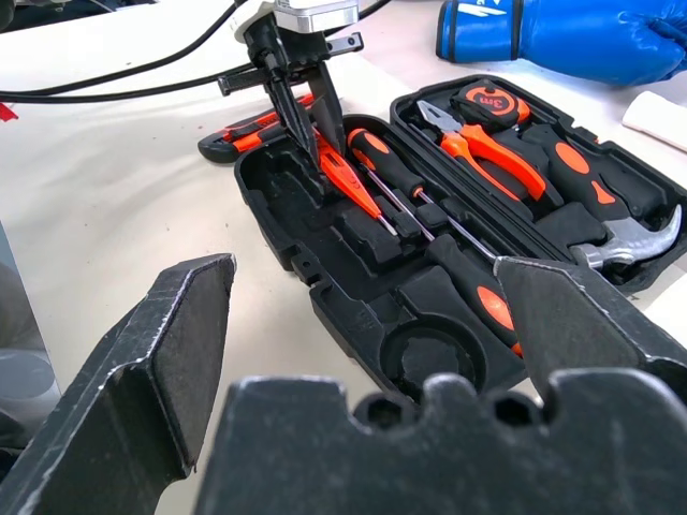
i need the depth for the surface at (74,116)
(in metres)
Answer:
About 0.396 metres
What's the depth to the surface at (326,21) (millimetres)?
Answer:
About 258 millimetres
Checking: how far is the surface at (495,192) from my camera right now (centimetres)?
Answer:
About 30.0 centimetres
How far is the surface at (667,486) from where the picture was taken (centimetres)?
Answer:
About 4.2 centimetres
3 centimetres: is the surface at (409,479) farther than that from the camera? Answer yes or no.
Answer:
Yes
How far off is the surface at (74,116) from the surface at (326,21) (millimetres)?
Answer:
About 280 millimetres
